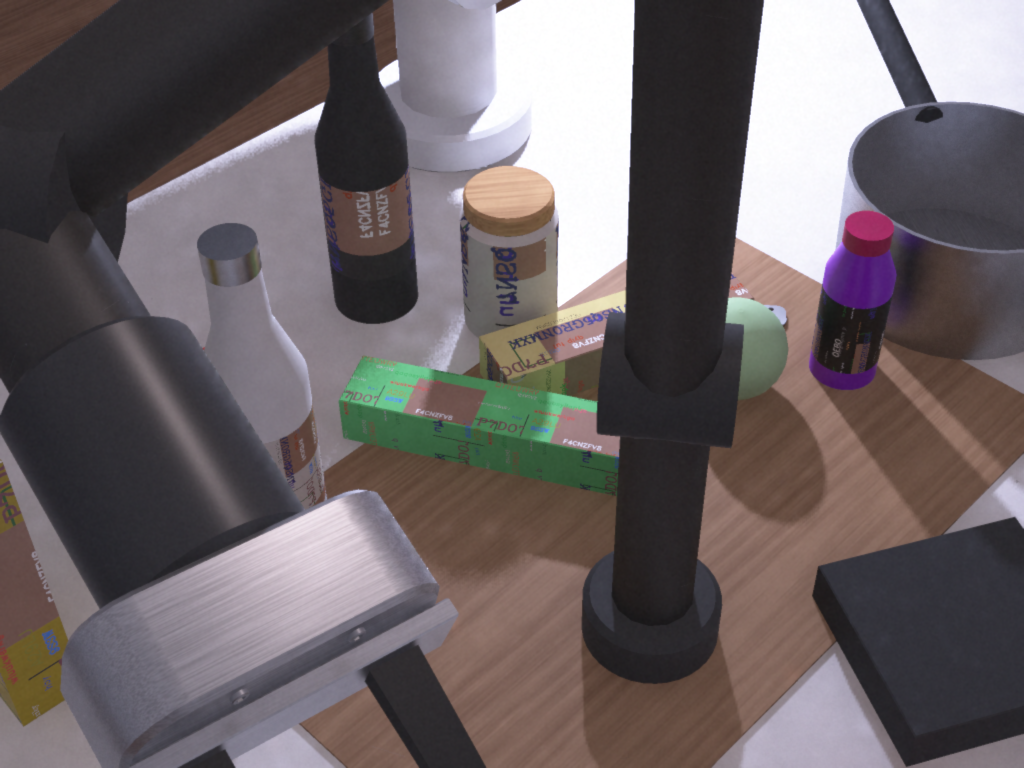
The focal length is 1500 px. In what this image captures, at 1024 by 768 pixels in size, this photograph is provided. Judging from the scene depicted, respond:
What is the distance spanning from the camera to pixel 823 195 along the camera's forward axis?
1.154 m

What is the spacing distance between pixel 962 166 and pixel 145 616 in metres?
0.874

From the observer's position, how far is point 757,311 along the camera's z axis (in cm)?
95.8

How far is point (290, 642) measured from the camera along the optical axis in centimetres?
37.1

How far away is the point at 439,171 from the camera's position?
1.176 m

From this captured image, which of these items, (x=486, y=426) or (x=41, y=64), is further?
(x=486, y=426)

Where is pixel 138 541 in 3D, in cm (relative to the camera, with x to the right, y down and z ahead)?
(-9.5, 4.0, 38.2)

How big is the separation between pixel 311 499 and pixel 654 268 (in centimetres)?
31.8

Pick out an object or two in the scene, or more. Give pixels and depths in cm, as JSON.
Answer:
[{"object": "bottle", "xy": [365, 186], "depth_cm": 97.2}, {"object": "jar", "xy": [508, 248], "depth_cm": 96.4}]

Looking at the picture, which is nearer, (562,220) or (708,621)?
(708,621)

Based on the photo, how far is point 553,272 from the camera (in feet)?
3.286

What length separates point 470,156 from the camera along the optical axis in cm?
116.8

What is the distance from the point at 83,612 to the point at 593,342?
1.178 feet

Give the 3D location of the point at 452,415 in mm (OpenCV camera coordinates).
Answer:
(-37, 20, 936)

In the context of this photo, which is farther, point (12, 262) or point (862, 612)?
point (862, 612)

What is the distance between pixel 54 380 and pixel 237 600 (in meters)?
0.080

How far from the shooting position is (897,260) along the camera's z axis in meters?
0.986

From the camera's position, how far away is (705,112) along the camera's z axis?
0.543 m
